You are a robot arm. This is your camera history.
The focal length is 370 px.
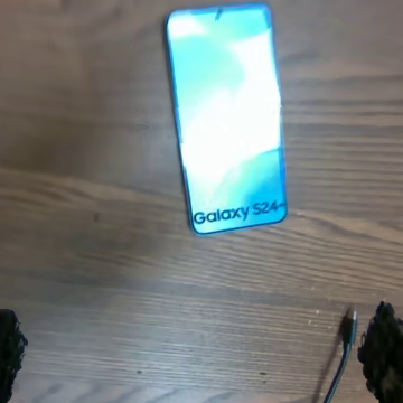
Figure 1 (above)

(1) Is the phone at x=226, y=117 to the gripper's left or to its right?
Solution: right
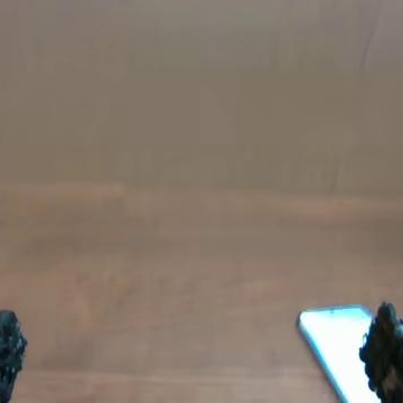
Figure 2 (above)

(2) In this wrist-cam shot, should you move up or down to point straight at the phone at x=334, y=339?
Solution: down
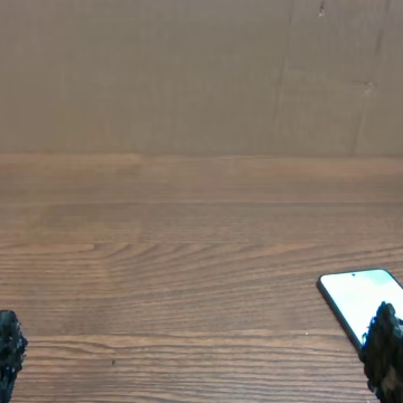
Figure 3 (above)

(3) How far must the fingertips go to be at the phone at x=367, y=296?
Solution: 28.9 centimetres
